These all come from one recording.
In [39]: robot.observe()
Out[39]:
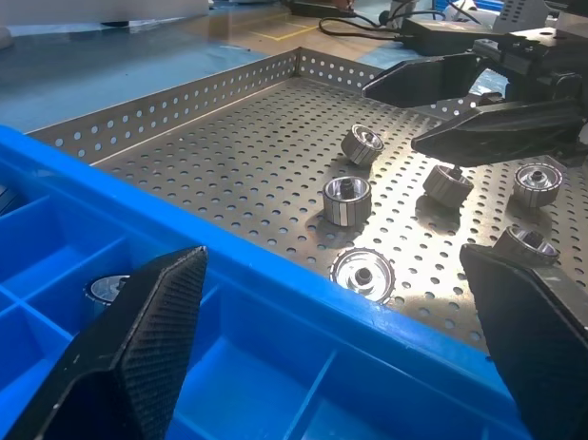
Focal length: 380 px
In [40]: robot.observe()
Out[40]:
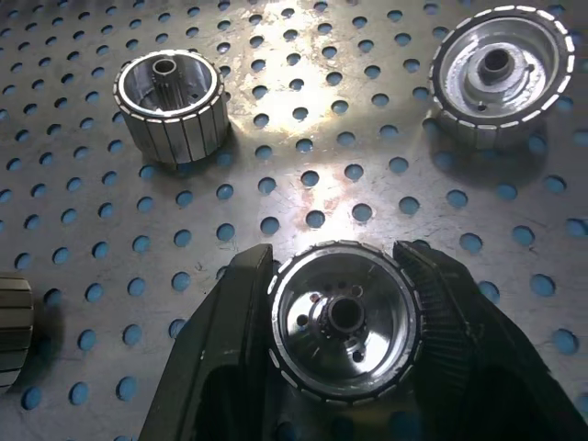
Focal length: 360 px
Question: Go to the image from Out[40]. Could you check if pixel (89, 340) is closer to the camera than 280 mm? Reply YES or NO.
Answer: YES.

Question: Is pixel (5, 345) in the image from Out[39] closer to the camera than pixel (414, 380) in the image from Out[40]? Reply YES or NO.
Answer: NO.

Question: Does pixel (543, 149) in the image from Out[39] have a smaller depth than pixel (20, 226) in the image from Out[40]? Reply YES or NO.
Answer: NO.

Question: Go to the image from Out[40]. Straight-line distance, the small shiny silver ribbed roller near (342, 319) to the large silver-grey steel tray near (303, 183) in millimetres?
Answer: 58

